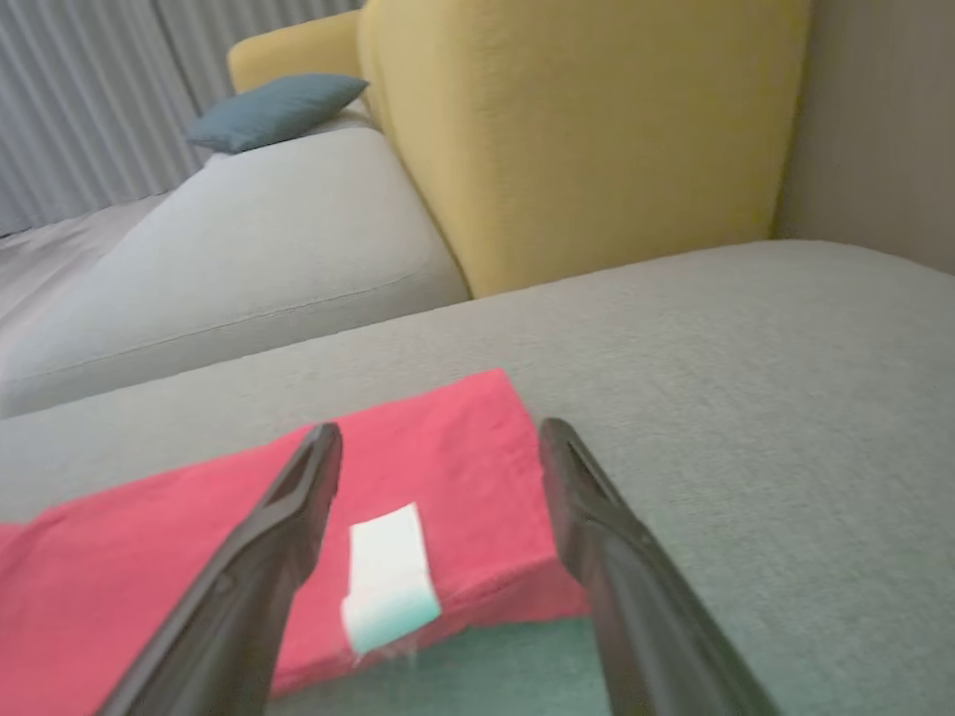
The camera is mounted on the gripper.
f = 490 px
Roughly how far is the tag near column 390, row 567 from the garment near column 46, row 597 in the actual scene?

about 13.2 centimetres

check: width of the tag near column 390, row 567 < 1 centimetre?

nope

